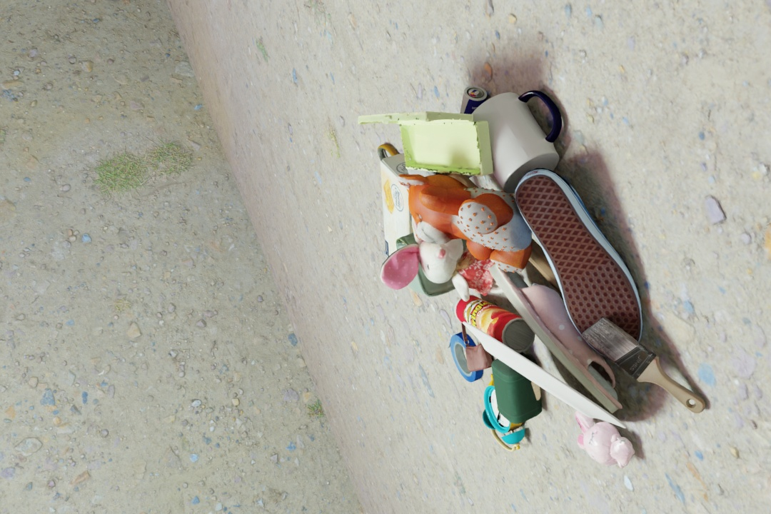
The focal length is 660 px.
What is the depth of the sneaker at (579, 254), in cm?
78.0
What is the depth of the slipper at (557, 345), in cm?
84.4
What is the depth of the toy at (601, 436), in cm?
88.2
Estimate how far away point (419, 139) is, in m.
0.80
